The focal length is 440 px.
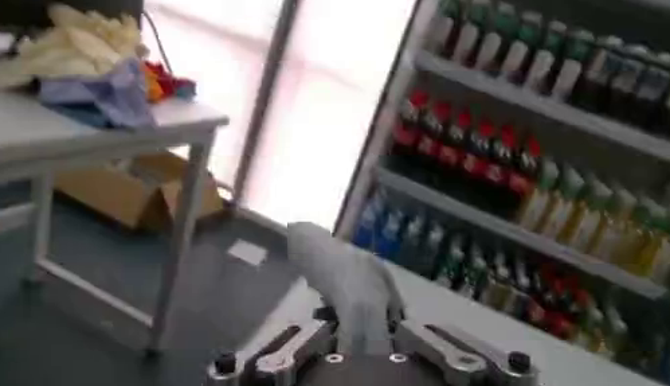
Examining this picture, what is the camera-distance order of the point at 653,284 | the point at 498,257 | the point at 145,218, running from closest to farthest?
1. the point at 653,284
2. the point at 498,257
3. the point at 145,218

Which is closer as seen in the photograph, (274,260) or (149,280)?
(149,280)

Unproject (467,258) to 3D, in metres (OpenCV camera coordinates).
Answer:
(0.413, 0.205, 1.374)

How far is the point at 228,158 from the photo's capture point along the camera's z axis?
2.250 metres

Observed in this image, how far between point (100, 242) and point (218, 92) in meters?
0.901

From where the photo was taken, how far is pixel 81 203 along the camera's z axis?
6.389ft

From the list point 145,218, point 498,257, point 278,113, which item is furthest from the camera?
point 278,113

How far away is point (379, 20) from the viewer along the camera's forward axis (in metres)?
1.915

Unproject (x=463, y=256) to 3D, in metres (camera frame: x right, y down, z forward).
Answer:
(0.400, 0.197, 1.374)

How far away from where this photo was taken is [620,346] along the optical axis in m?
1.284

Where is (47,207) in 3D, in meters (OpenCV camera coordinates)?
(-0.850, 0.044, 1.294)

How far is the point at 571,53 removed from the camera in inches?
48.31

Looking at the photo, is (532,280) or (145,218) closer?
(532,280)

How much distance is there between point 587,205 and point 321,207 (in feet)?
3.894

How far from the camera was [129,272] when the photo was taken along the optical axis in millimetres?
1645

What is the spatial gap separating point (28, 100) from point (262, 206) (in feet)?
5.000

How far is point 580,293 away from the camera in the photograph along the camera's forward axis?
1303 mm

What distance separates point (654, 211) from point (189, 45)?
2.026 metres

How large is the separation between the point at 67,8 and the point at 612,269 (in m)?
1.465

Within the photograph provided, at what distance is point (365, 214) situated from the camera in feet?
4.729

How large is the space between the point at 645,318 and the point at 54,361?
164.9cm

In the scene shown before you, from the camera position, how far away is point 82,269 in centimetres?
157.0

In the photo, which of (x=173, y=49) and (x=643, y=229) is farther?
(x=173, y=49)
